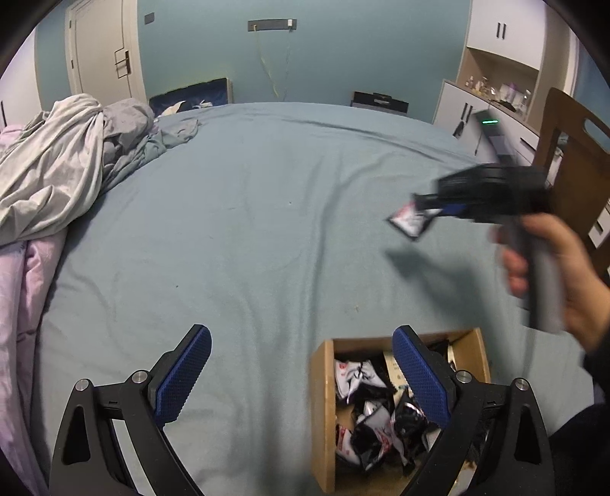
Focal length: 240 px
Next, the distance between pixel 114,186 and pixel 437,290. In mm, please. No need to be exact.

705mm.

Range to pixel 300,365 (mm)? No need to be exact.

231mm.

Which of pixel 114,186 and pixel 242,437 is at the greater distance from the camera?

Pixel 114,186.

how far away is pixel 320,184 from the camera in this shot
In mm, please. No need to be exact.

424mm.

Judging by depth only, is pixel 376,254 nearer to the viewer than pixel 398,176? Yes or no?

Yes.

What's the distance to pixel 437,290 from the camera position (mm)? No need to be exact.

299mm.

